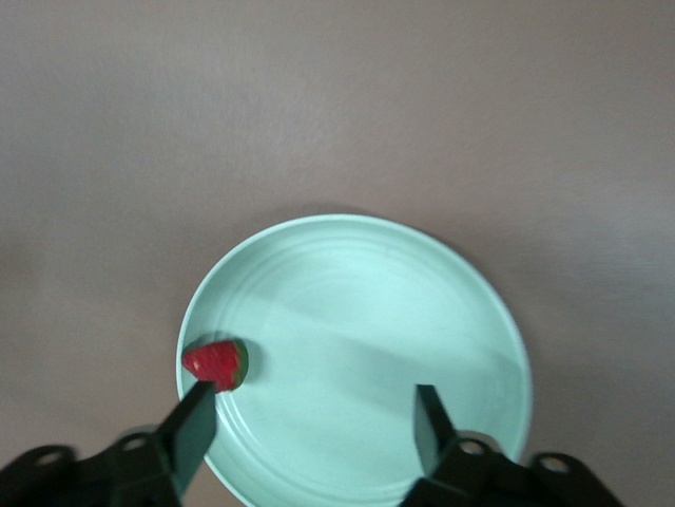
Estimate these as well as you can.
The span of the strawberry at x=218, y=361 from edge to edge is 3.3 centimetres.
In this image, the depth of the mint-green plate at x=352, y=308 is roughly 24.0 centimetres.
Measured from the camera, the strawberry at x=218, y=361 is 24.0 centimetres away.
